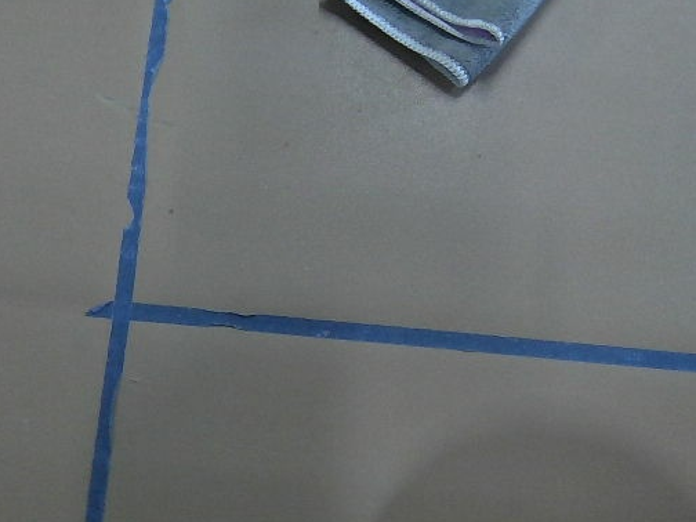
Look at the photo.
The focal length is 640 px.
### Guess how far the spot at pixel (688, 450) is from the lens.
Roughly 339 mm

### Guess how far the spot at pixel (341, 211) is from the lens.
Roughly 356 mm

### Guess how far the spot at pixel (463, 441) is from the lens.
Roughly 341 mm

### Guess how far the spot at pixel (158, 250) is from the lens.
Roughly 355 mm

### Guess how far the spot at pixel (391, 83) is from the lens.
Roughly 365 mm

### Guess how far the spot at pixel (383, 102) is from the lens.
Roughly 364 mm

